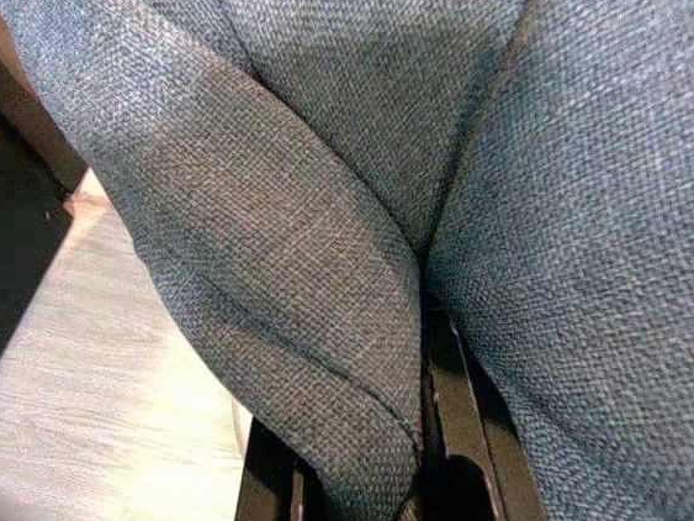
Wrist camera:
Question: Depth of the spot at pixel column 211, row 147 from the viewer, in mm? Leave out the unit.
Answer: 65

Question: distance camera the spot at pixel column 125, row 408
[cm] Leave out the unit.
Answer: 70.1

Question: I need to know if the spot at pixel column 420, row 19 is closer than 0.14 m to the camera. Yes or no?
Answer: Yes

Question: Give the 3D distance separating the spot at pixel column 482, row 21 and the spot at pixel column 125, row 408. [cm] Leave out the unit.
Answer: 75.8

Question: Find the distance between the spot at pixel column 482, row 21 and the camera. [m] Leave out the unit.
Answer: 0.063

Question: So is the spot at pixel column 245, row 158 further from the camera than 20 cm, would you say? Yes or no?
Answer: No

